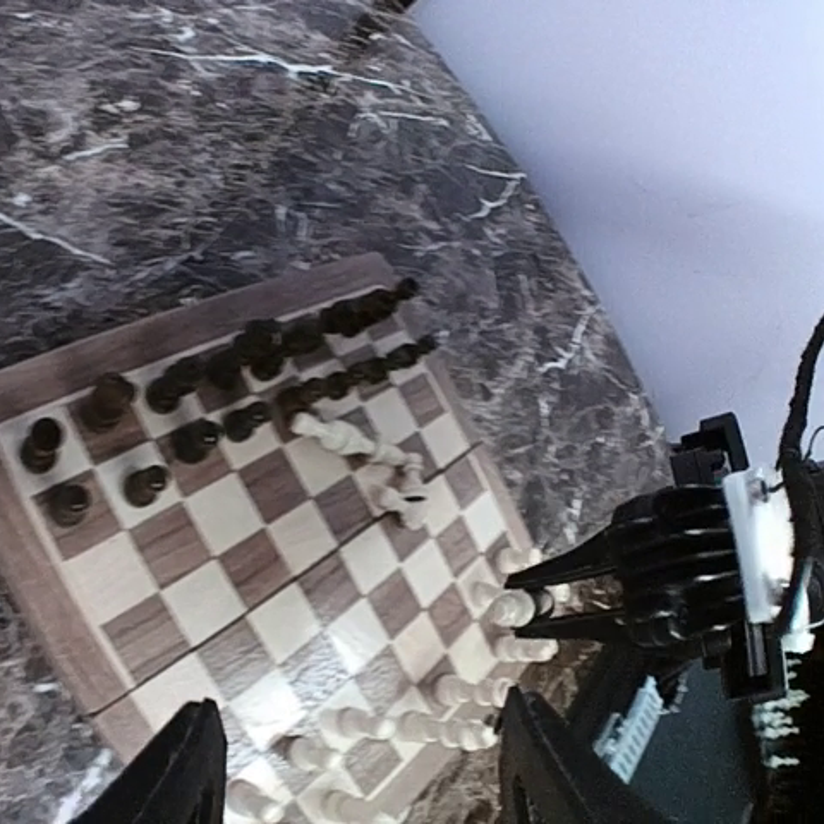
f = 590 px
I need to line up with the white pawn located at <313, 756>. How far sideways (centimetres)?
2.0 left

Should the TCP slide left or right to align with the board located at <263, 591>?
left

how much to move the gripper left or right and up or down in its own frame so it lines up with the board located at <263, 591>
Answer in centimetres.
4.3 left / 9.3 down

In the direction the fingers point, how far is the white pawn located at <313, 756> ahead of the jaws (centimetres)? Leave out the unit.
9.7

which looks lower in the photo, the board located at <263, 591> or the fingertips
the fingertips

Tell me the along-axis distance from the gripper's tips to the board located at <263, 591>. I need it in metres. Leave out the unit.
0.143

